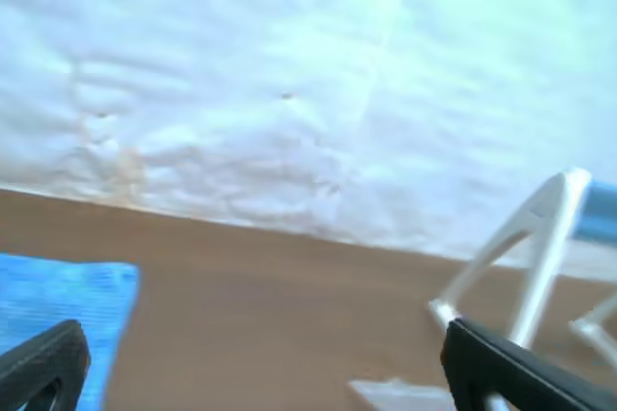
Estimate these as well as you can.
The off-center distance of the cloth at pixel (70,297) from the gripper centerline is 241 millimeters to the left.
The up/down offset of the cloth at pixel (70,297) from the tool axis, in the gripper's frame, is 221 millimeters down.
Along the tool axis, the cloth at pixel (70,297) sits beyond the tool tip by 261 millimeters.
